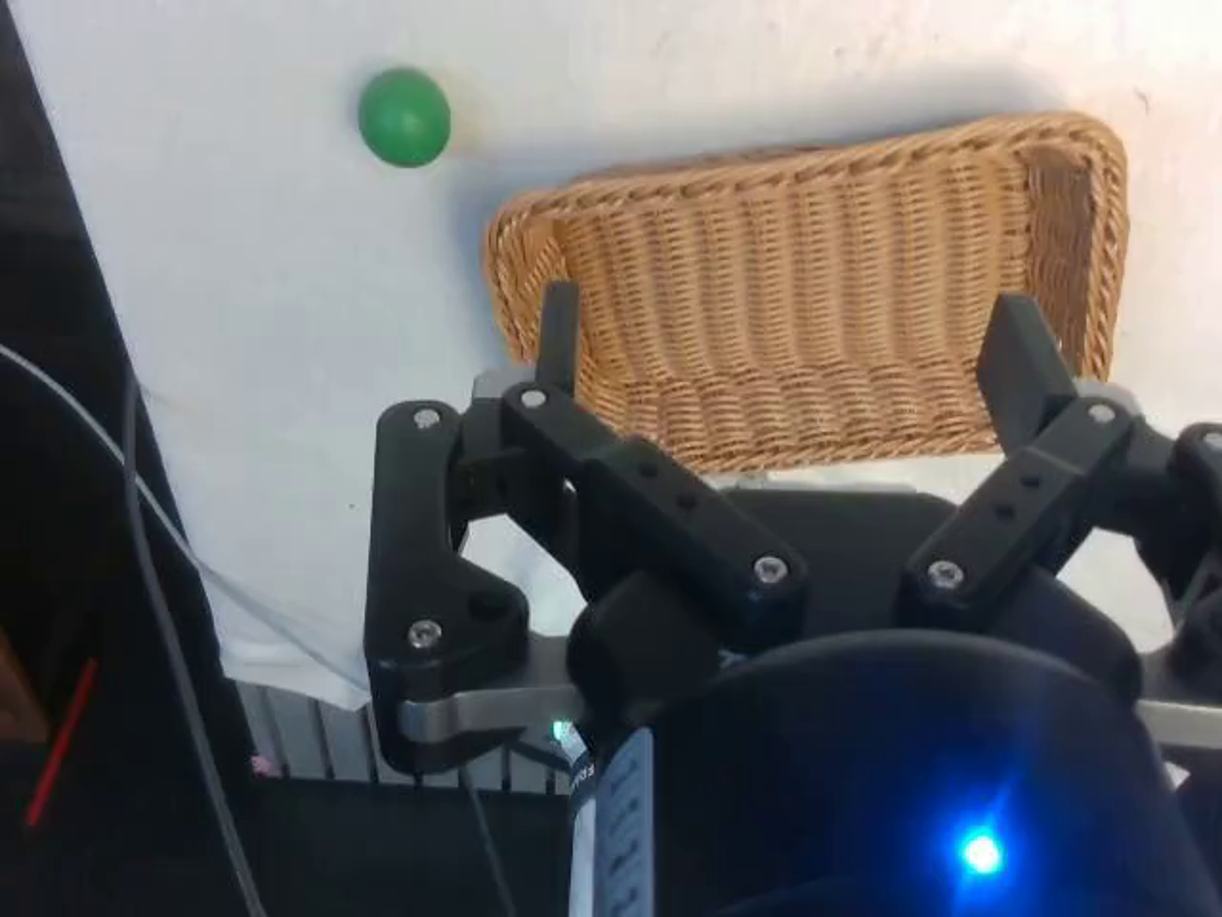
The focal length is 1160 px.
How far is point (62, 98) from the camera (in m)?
0.574
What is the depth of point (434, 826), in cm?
109.7
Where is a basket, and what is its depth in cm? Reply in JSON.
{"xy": [787, 304], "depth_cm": 62.9}
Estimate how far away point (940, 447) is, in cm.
64.2
